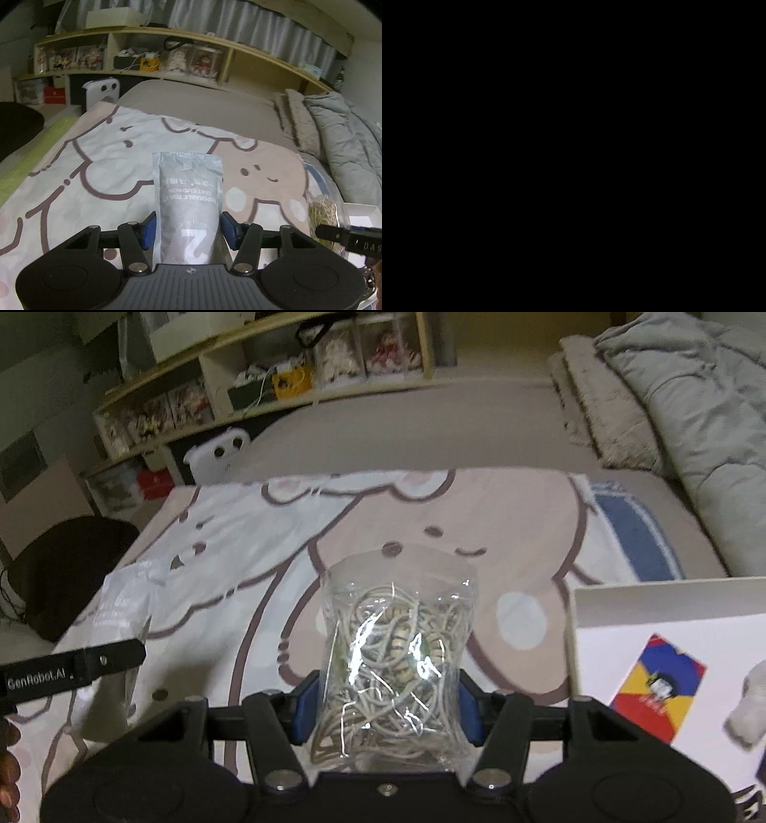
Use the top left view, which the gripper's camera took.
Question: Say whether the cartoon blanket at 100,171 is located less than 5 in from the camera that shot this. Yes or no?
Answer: no

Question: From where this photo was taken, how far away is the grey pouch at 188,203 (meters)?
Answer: 0.137 m

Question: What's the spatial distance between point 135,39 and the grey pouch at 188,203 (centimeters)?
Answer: 130.0 cm

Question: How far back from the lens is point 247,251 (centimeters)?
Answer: 7.1 cm

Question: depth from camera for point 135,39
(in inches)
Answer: 36.4 in

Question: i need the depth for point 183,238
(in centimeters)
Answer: 12.2 cm

